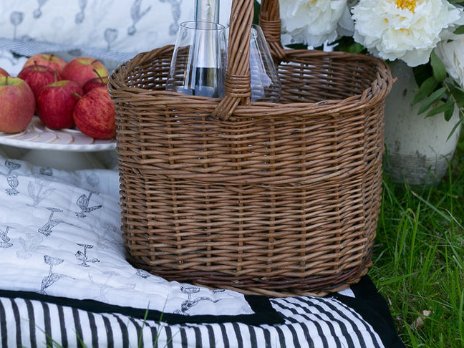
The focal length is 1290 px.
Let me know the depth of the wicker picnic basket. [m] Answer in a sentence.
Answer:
From where the picture was taken, the wicker picnic basket is about 1.38 m away.
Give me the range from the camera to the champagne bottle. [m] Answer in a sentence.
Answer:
The champagne bottle lies at roughly 1.49 m from the camera.
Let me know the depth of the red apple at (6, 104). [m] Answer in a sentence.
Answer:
Seen from the camera, the red apple at (6, 104) lies at a depth of 1.64 m.
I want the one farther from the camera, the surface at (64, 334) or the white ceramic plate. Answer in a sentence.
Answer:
Of the surface at (64, 334) and the white ceramic plate, the one farther from the camera is the white ceramic plate.
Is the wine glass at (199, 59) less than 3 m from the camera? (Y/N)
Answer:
Y.
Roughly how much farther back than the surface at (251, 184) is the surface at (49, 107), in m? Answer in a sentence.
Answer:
How much farther the surface at (49, 107) is than the surface at (251, 184) from the camera: 0.29 m.
